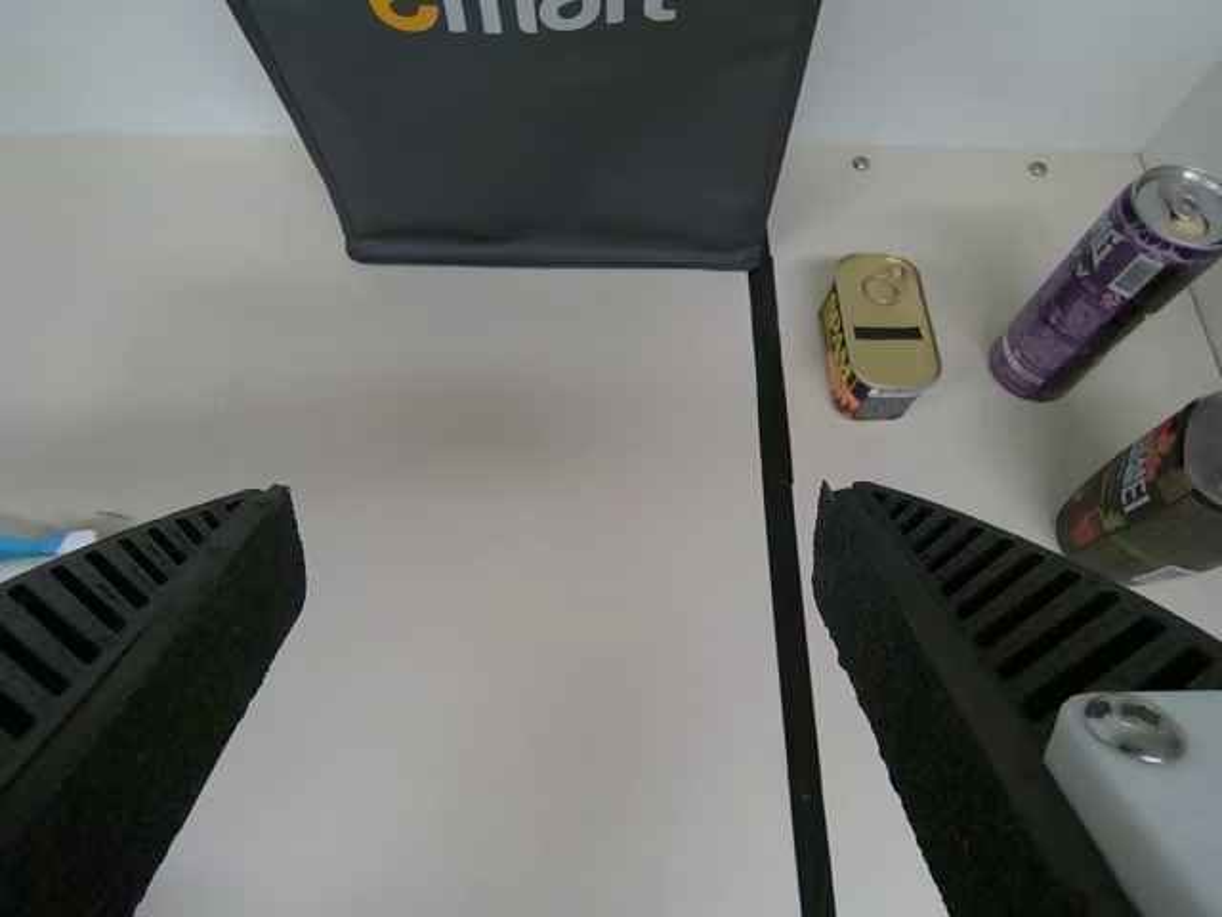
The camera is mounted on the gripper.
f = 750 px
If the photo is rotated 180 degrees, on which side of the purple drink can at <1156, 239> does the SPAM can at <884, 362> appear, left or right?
right
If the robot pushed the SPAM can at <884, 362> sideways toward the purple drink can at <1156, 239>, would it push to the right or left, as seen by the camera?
right
